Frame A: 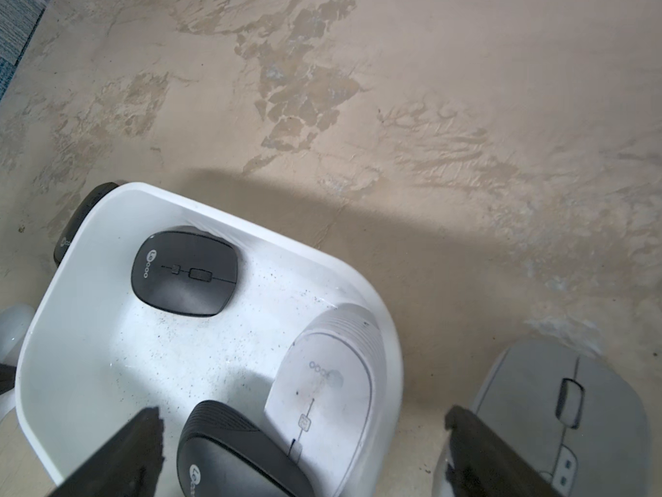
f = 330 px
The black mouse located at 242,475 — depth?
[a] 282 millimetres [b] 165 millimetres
[b] 165 millimetres

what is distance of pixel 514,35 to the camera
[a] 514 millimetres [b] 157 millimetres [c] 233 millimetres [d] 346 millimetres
[c] 233 millimetres

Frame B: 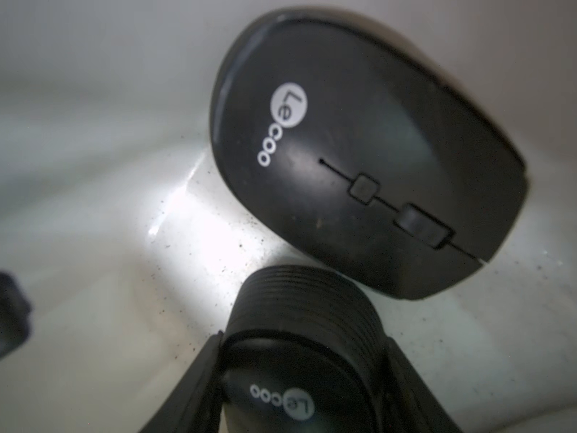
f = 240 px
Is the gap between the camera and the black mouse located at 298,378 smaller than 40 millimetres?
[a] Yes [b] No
[b] No

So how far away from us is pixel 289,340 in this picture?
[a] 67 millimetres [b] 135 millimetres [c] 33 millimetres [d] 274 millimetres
[a] 67 millimetres

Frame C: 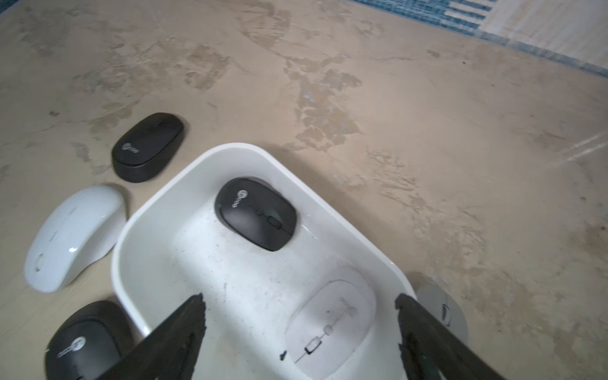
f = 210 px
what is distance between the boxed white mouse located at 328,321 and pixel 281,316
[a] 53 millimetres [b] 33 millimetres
[a] 53 millimetres

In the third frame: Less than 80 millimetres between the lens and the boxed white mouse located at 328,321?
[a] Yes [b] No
[b] No

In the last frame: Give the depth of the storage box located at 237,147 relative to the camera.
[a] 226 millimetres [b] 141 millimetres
[a] 226 millimetres

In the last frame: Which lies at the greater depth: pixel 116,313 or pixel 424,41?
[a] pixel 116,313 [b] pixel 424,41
[b] pixel 424,41

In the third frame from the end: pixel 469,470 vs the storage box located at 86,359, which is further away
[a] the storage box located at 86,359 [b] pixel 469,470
[a] the storage box located at 86,359

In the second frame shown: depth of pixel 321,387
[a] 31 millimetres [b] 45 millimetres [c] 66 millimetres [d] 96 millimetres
[c] 66 millimetres

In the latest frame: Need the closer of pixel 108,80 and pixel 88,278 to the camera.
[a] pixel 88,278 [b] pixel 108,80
[a] pixel 88,278

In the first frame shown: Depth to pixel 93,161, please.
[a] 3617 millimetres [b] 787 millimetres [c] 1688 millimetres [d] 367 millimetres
[d] 367 millimetres

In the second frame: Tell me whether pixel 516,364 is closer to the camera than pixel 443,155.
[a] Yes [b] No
[b] No

